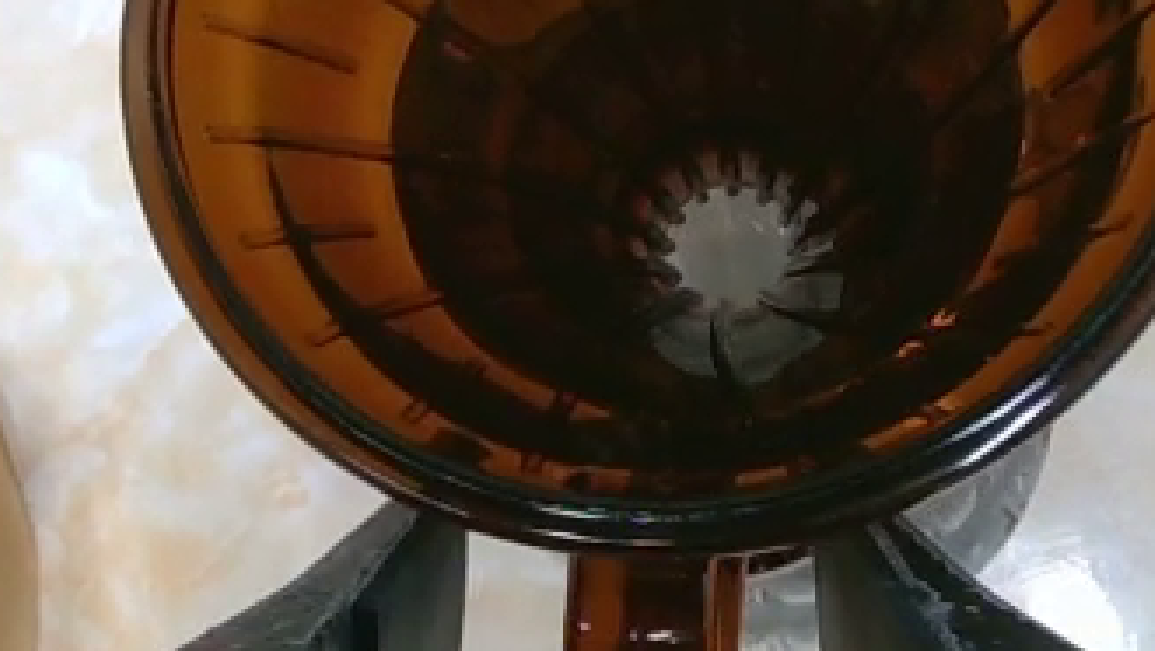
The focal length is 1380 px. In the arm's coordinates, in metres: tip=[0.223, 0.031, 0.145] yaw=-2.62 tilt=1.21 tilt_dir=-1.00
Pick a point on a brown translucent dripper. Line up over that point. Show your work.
Brown translucent dripper: at (694, 33)
Spot straight below the gripper: (738, 636)
Gap right in the picture ≈ 0.005 m (measured in the arm's xy plane; from this camera angle, the point appears left of the landing spot)
Gap up in the picture ≈ 0.064 m
Picture right, in the arm's axes = (cos(yaw), sin(yaw)) = (cos(-2.62), sin(-2.62)) = (-0.867, -0.498)
Picture up, in the arm's axes = (-sin(yaw), cos(yaw)) = (0.498, -0.867)
Move = gap right × picture right + gap up × picture up = 0.005 × (-0.867, -0.498) + 0.064 × (0.498, -0.867) = (0.028, -0.058) m
New position = tip + move = (0.223, 0.031) + (0.028, -0.058) = (0.251, -0.027) m
Distance to move = √(0.028² + (-0.058)²) = 0.064 m
Lined up already (within 0.02 m)? 0.064 ≥ 0.02, so no
